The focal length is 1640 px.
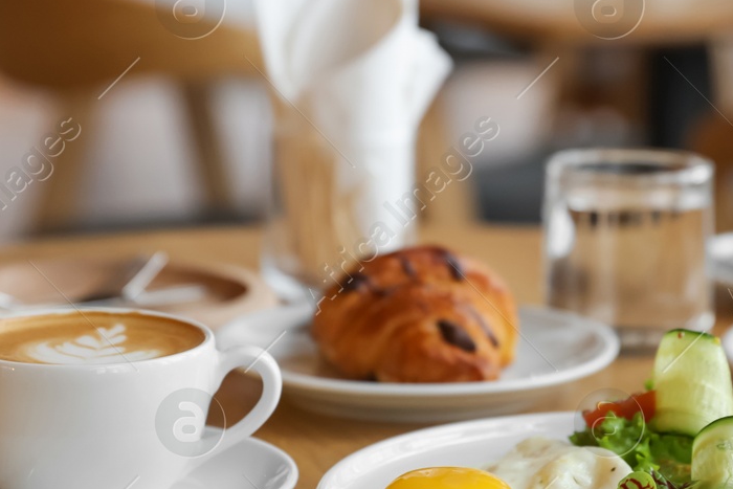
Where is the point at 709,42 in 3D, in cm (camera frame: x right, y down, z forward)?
(75, -44, 358)

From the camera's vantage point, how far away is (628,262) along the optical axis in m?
1.17

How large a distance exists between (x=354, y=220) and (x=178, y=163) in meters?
4.37

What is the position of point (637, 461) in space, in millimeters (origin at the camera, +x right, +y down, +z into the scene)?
(136, 109, 826)

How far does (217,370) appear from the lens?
0.83 m

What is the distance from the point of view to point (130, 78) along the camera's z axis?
118 inches

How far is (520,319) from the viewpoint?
3.84ft

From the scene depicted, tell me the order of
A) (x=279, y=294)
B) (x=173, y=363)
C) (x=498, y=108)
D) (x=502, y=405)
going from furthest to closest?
1. (x=498, y=108)
2. (x=279, y=294)
3. (x=502, y=405)
4. (x=173, y=363)

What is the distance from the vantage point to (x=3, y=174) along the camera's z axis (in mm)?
5362

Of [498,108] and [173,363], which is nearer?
[173,363]

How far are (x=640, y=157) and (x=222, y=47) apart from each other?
1923 millimetres

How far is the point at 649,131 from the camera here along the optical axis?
3.63 metres

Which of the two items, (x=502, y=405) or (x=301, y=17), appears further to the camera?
(x=301, y=17)

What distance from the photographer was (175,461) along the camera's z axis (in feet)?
2.65

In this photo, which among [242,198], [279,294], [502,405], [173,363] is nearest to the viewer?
[173,363]

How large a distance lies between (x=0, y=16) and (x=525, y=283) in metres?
1.97

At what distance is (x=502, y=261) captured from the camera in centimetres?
145

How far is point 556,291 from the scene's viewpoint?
121 cm

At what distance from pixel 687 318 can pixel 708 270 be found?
0.04 meters

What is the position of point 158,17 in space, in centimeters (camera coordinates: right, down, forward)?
(-37, -41, 293)

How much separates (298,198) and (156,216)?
1.88 metres

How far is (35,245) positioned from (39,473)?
31.9 inches

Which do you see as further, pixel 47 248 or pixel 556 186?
pixel 47 248
